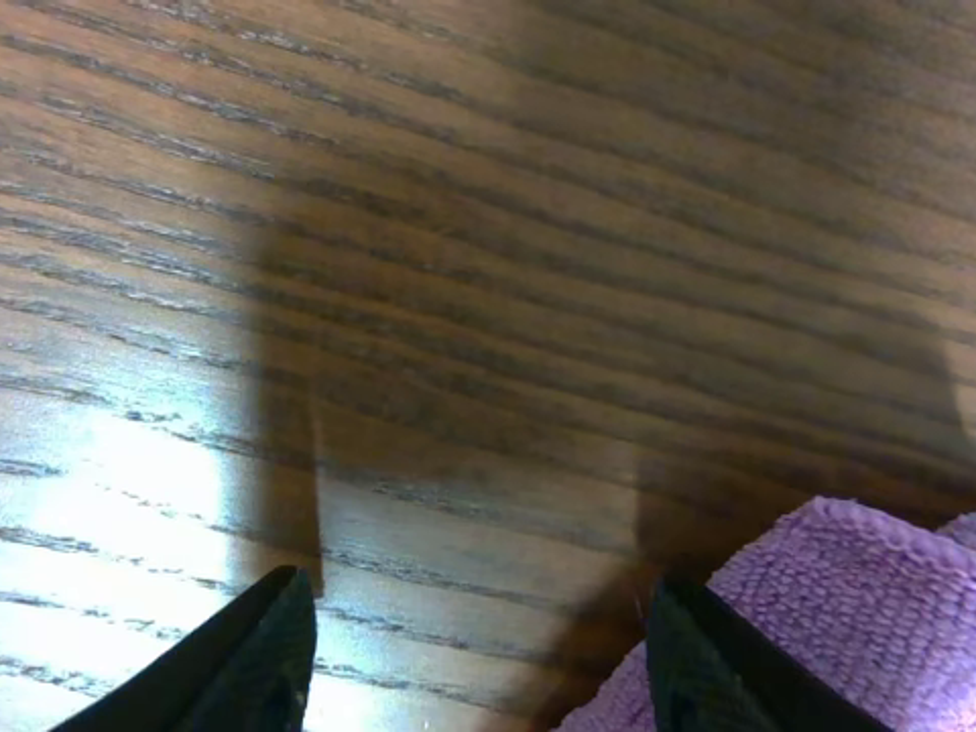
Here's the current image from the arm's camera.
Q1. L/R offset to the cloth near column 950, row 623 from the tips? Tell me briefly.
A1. Close to 0.067 m to the right.

